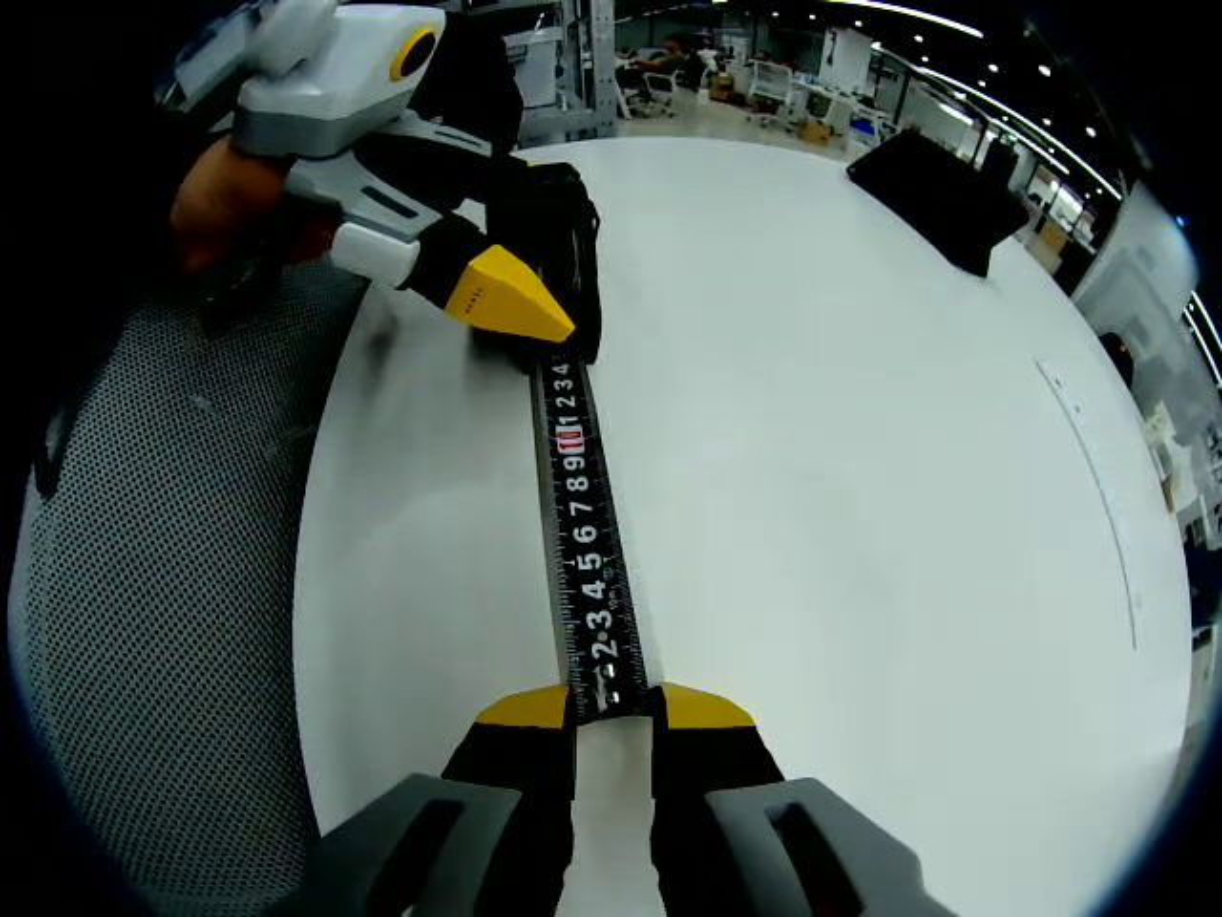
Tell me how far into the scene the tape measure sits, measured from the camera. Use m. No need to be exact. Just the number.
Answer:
0.12
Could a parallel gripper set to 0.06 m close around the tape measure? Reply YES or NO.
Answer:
YES.
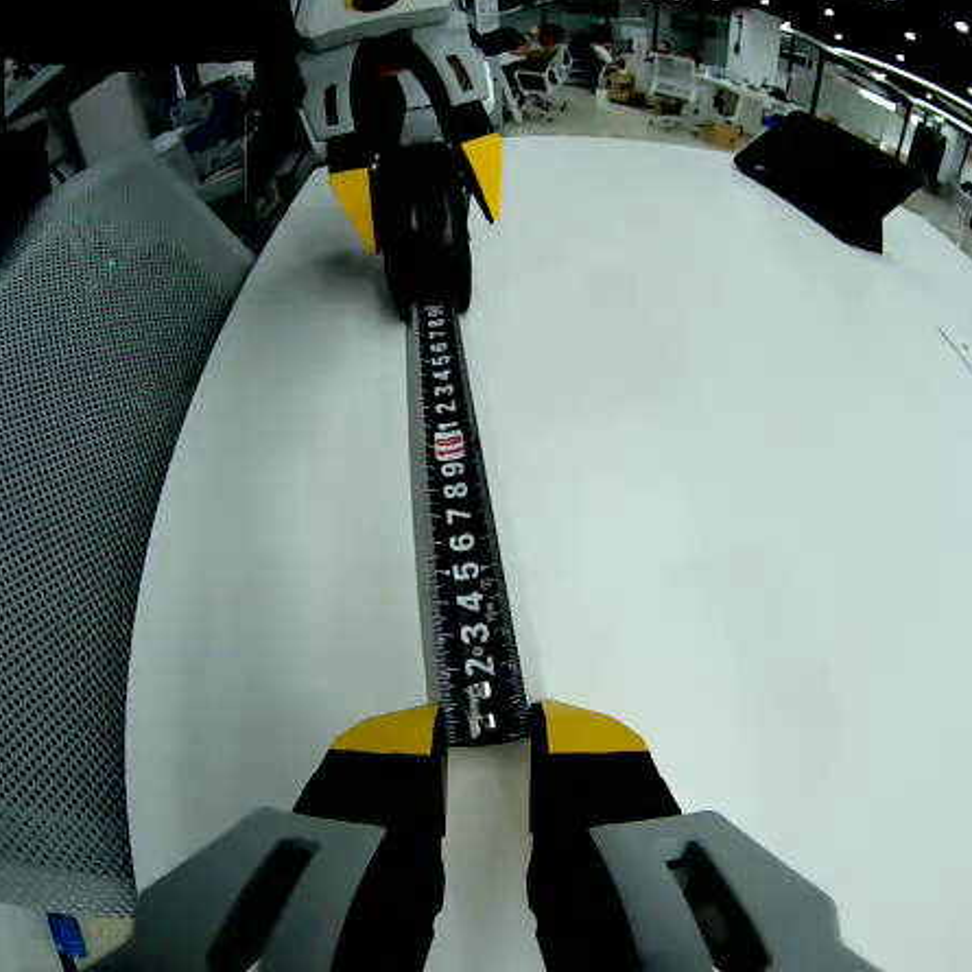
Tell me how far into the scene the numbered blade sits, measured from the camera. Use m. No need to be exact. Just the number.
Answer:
0.11
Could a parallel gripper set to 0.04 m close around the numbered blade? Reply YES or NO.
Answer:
YES.
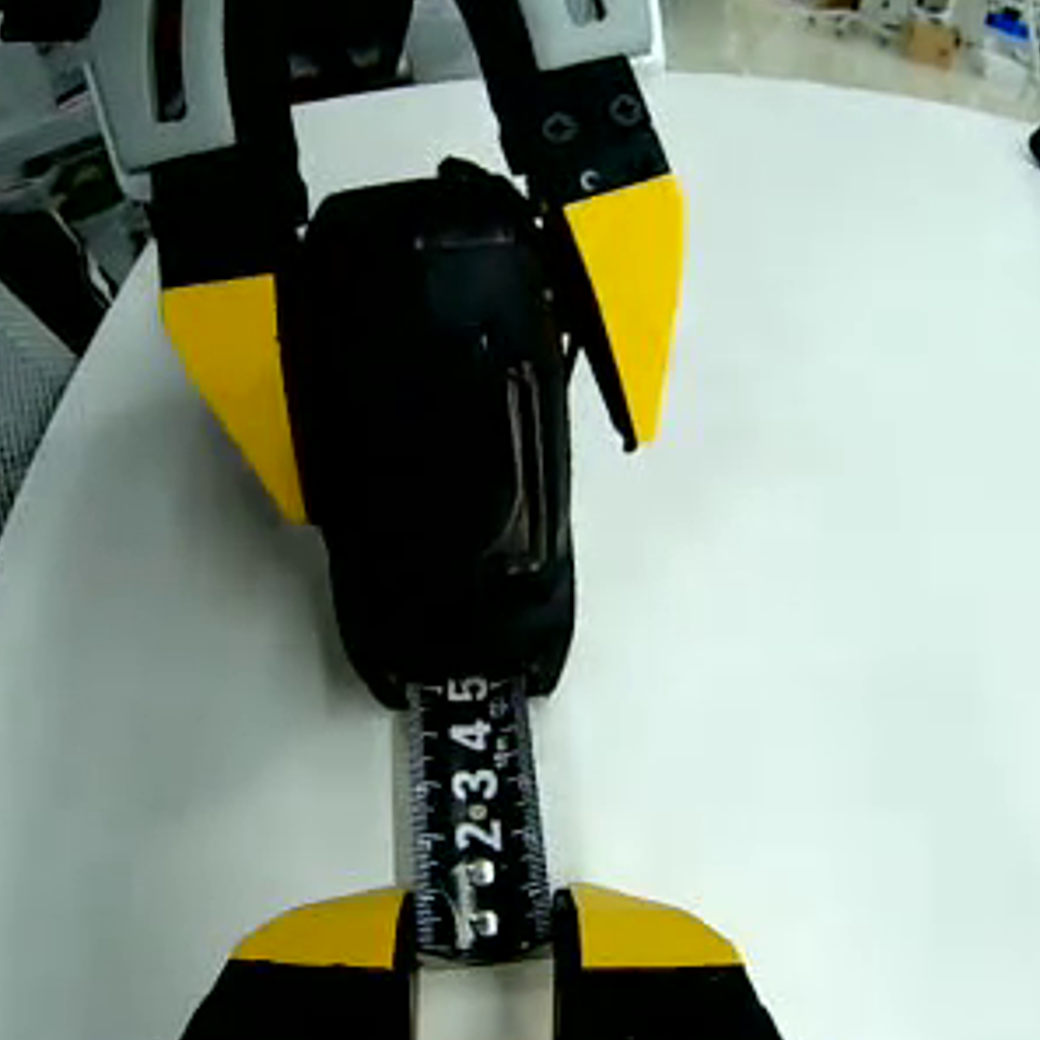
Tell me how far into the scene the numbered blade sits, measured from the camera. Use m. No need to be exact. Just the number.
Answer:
0.12
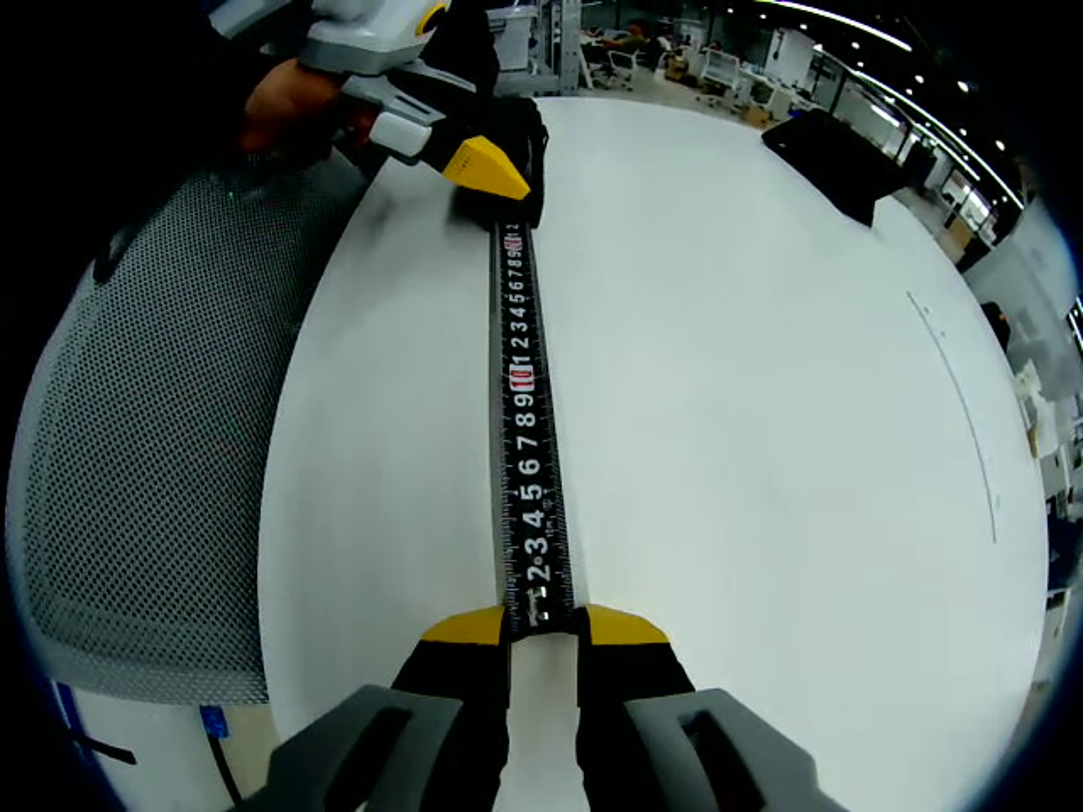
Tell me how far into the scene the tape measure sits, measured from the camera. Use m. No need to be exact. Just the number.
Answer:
0.11
